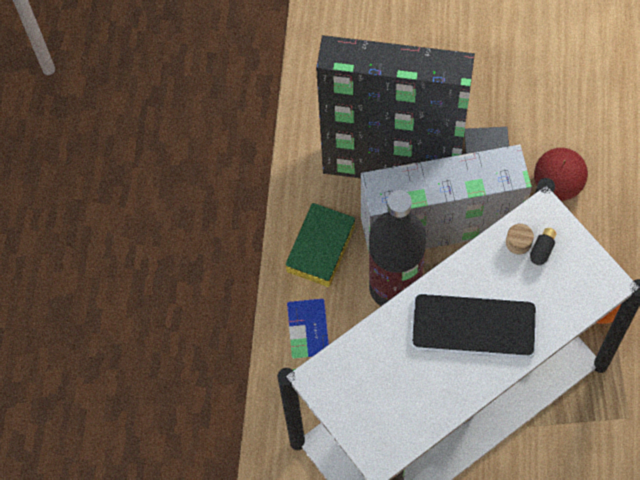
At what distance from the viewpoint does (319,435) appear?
2005mm

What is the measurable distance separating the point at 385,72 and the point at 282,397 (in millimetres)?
437

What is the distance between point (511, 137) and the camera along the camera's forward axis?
86.02 inches

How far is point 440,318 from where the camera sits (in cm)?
173.9

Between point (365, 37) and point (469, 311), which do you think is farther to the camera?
point (365, 37)

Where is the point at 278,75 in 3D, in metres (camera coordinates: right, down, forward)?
(-0.092, -0.364, 3.216)

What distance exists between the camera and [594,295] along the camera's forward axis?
175.3 centimetres

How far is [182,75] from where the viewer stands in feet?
10.57

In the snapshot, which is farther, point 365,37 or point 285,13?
point 285,13

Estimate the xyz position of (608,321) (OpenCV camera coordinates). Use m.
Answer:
(0.403, 0.114, 2.030)

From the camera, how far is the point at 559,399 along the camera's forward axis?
2027mm

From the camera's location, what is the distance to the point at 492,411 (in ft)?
6.60

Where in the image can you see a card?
(307,327)

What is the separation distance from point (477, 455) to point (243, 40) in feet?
4.98

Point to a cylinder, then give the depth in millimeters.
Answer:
(519, 239), 1758 millimeters

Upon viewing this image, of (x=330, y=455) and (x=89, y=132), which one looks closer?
(x=330, y=455)

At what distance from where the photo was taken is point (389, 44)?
6.174 feet

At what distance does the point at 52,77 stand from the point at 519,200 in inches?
60.13

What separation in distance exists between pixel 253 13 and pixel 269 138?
318 mm
